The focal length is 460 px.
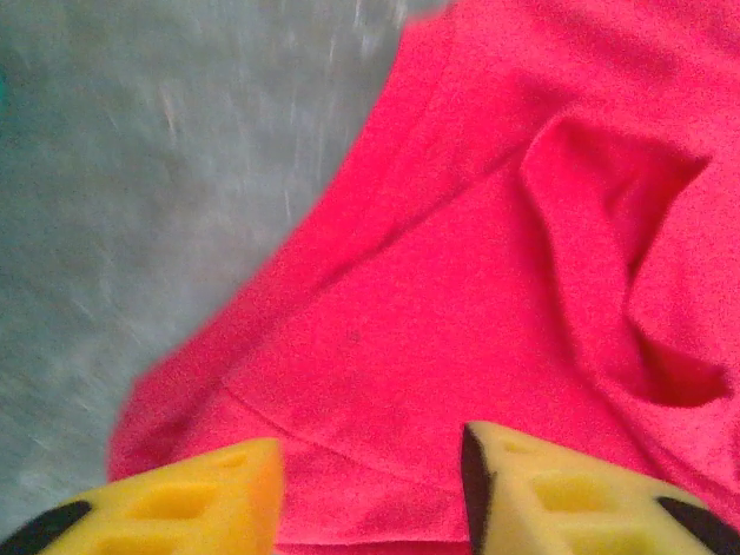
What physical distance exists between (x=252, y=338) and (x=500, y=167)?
117mm

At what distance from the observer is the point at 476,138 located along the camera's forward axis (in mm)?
186

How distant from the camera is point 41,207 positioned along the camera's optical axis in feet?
0.571

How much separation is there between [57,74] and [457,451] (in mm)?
210

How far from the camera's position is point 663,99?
189 mm

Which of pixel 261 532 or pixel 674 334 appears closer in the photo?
pixel 261 532

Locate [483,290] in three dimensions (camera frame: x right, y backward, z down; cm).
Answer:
(4.4, -18.0, 0.5)

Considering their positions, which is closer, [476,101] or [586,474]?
[586,474]

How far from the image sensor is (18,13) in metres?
0.178

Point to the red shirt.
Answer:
[488,288]

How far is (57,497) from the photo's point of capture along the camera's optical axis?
168mm

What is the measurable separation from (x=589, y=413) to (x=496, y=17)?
16.0 centimetres

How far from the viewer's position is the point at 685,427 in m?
0.165

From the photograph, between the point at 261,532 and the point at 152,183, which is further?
the point at 152,183

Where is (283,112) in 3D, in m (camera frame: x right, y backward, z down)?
(-0.035, -0.184, -0.066)

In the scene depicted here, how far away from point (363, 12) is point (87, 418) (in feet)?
0.633

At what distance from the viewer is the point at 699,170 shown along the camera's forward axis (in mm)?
180

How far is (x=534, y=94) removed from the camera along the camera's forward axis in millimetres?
187
